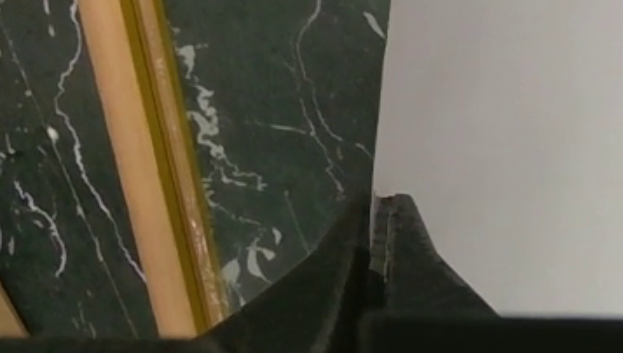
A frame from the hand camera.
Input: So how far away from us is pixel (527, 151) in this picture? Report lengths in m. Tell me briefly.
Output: The estimated depth of pixel (527, 151) from the camera is 0.248 metres.
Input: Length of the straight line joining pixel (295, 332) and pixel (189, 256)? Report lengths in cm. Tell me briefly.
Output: The Euclidean distance from pixel (295, 332) to pixel (189, 256) measures 20.3 centimetres.
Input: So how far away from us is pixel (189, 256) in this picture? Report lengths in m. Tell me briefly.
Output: Pixel (189, 256) lies at roughly 0.281 metres from the camera.
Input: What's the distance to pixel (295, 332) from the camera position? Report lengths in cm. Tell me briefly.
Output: From where the picture was taken, pixel (295, 332) is about 8.2 centimetres away.
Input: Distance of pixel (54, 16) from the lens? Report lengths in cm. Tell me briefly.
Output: Pixel (54, 16) appears at a camera distance of 27.8 centimetres.
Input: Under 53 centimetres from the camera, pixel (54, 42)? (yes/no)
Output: yes
